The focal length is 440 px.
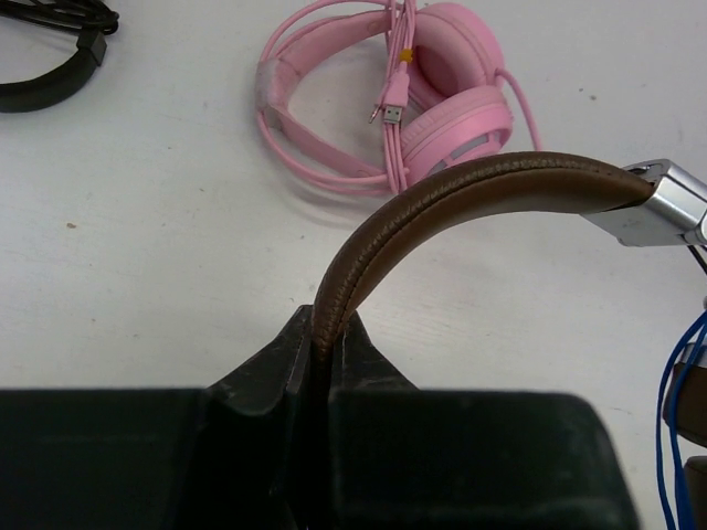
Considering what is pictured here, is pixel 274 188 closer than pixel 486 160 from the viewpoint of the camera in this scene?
No

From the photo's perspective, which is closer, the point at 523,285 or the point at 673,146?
the point at 523,285

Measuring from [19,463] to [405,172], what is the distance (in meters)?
0.33

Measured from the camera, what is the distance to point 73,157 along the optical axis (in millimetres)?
357

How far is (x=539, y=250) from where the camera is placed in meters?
0.42

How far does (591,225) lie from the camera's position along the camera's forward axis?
43.4cm

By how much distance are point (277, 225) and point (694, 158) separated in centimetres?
46.6

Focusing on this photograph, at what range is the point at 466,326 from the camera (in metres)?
0.39

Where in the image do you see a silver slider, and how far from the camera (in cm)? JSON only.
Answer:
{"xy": [663, 204], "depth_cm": 11.8}

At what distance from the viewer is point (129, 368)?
1.085 ft

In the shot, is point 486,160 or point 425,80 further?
point 425,80

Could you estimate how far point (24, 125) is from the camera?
14.00 inches

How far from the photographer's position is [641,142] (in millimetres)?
468

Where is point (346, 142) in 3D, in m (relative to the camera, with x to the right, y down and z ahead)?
(0.001, -0.118, 0.404)

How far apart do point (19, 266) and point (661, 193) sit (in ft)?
1.32

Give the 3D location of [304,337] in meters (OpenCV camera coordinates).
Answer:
(-0.010, 0.017, 0.112)

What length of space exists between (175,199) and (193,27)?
6.77 inches

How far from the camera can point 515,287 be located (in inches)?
15.88
